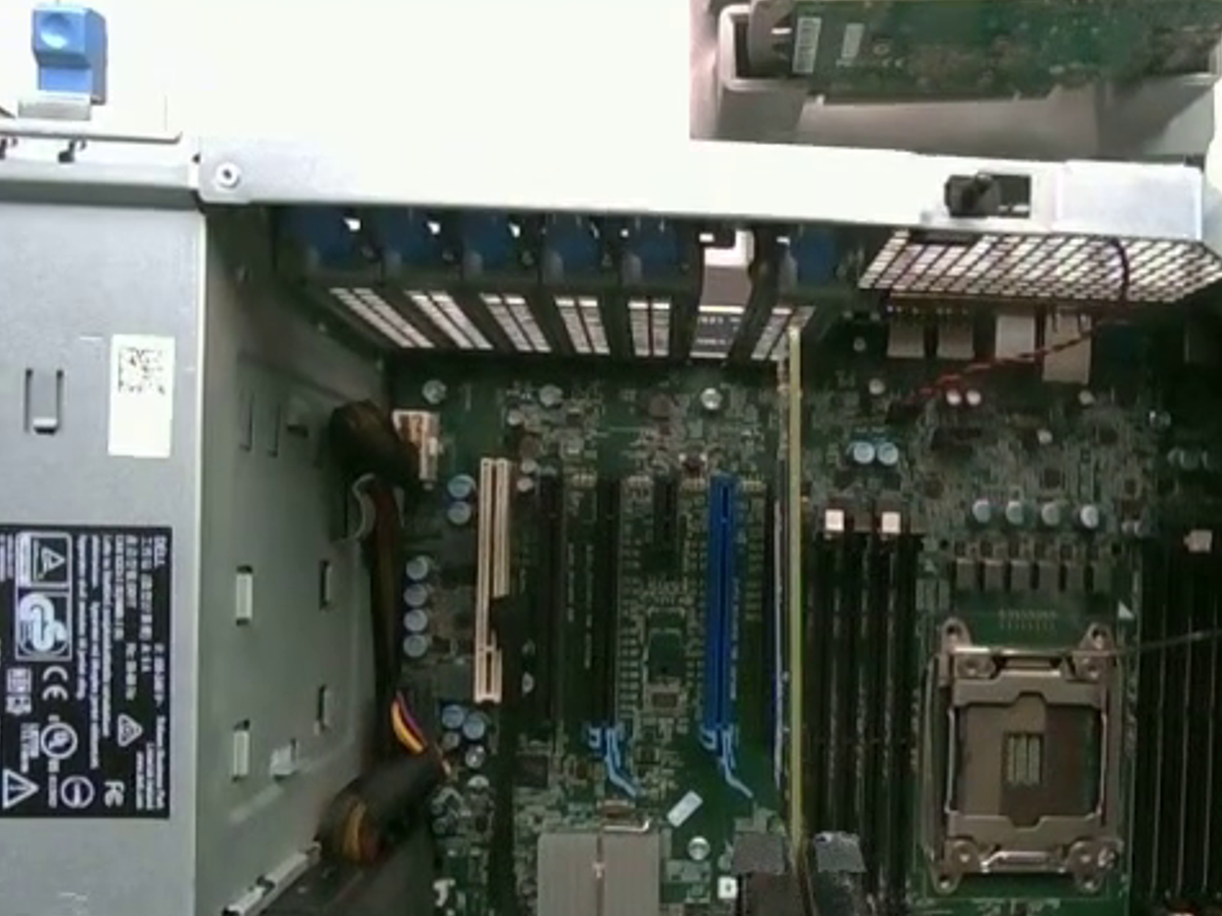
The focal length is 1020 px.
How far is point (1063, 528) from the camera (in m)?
0.383
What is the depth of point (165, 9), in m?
0.373
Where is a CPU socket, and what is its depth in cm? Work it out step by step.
Location: (1025, 742)
Endpoints: (1020, 874), (1023, 653)
Size in the image = sqrt((1023 - 1020)^2 + (874 - 653)^2) = 221 px
Actual size ≈ 8.3 cm
Depth = focal length * actual size / size in the image = 1020 * 8.3 / 221 = 38.3 cm
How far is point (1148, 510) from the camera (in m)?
0.385
